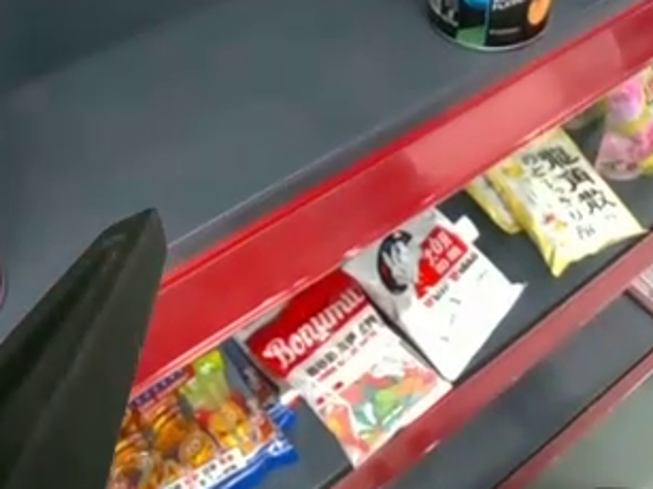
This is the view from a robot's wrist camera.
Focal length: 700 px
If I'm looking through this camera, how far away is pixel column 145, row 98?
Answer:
36 centimetres
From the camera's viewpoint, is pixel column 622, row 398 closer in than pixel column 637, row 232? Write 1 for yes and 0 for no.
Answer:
0
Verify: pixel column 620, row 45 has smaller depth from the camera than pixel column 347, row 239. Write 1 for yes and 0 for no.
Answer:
0
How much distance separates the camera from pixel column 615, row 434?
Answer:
119 centimetres
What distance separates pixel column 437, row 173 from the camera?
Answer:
34 centimetres
